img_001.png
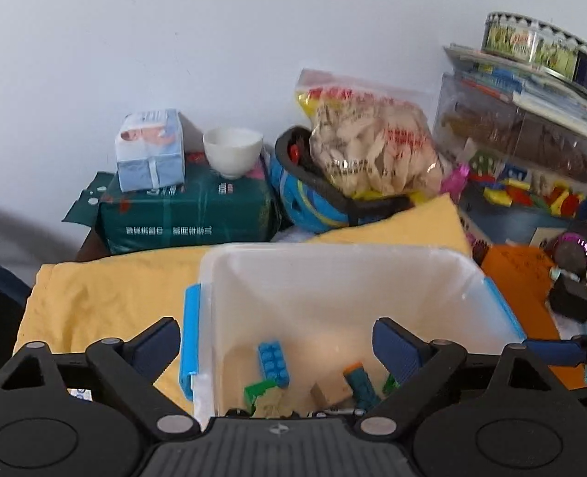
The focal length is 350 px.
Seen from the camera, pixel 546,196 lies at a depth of 19 inches.
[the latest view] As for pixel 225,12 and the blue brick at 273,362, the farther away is pixel 225,12.
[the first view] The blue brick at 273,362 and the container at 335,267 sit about 5 inches from each other.
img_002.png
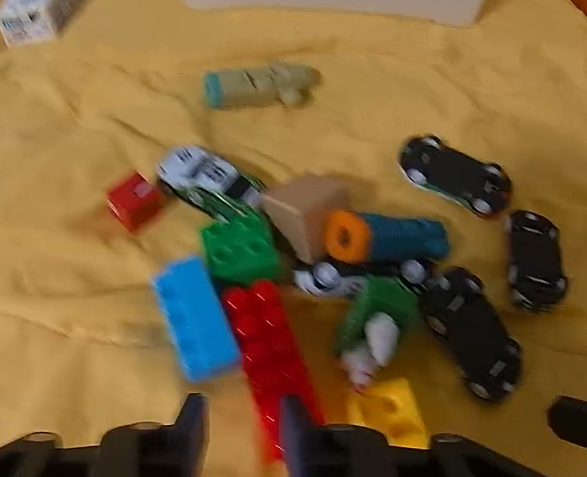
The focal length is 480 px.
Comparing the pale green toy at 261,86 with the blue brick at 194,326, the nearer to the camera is the blue brick.
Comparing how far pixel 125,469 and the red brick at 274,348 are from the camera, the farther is the red brick at 274,348.
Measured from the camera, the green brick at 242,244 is 8 inches away.
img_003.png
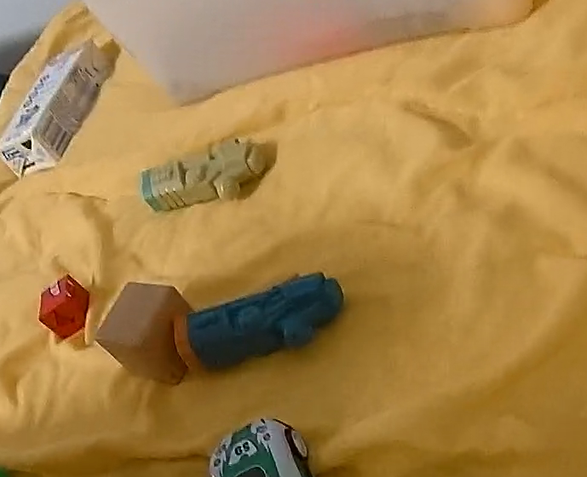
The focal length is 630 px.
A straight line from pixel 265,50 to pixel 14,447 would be 10 inches long.
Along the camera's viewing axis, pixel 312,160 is 12 inches out.
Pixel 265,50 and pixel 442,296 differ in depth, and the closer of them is pixel 442,296.
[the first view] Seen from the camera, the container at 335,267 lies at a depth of 12 inches.
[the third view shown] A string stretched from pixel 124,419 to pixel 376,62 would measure 9 inches.
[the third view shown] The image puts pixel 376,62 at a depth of 13 inches.
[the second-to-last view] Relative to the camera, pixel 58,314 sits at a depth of 8 inches.
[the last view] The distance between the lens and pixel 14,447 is 10 inches.
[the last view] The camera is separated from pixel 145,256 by 12 inches.
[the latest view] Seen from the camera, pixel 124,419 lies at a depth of 10 inches.
